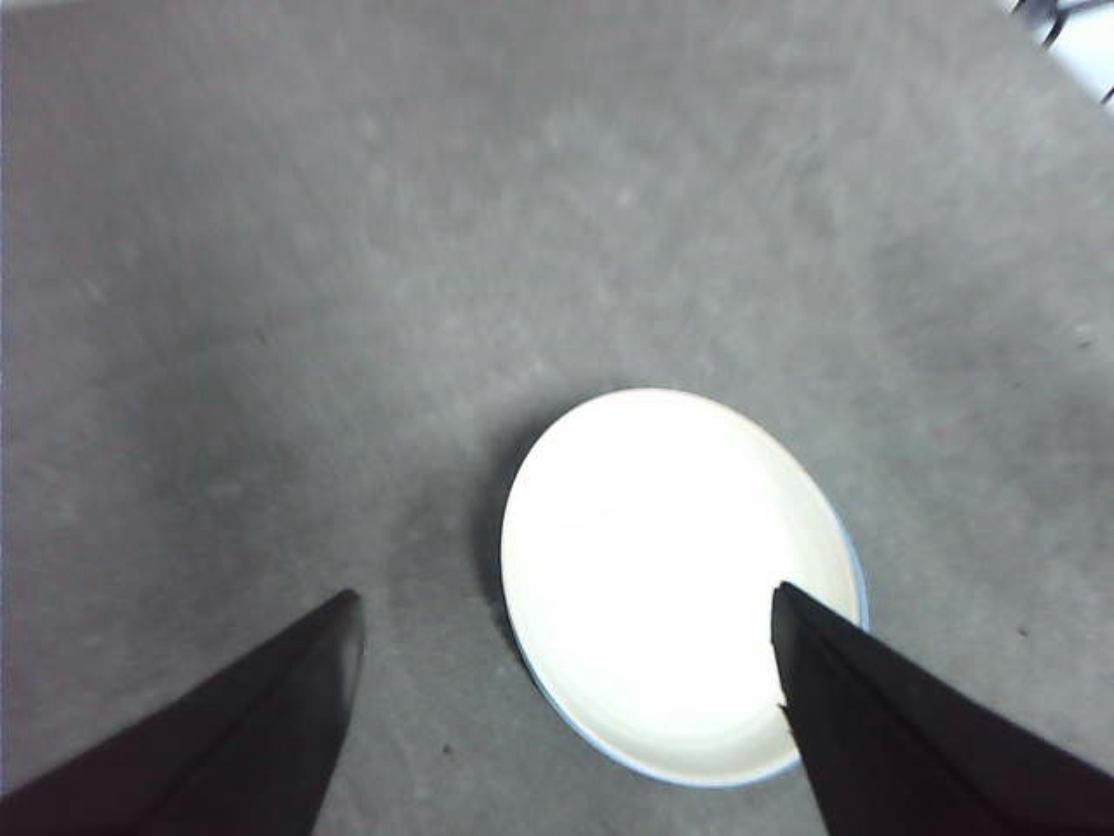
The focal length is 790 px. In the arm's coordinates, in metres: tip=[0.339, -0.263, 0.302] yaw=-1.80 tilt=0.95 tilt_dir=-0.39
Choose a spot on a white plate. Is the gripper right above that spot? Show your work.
White plate: pixel (658, 518)
Spot straight below the gripper: (437, 823)
Gap right in the picture: about 0.108 m
Gap up in the picture: about 0.153 m
Picture right, in the arm's axes = (cos(yaw), sin(yaw)) = (cos(-1.80), sin(-1.80)) = (-0.227, -0.974)
Picture up, in the arm's axes = (-sin(yaw), cos(yaw)) = (0.974, -0.227)
Move = gap right * picture right + gap up * picture up = 0.108 * (-0.227, -0.974) + 0.153 * (0.974, -0.227) = (0.125, -0.140) m
Goal = tip + move = (0.339, -0.263) + (0.125, -0.140) = (0.464, -0.403) m
Distance to move = sqrt(0.125^2 + (-0.140)^2) = 0.188 m
Lined up (within 0.02 m)? 0.188 >= 0.02, so no
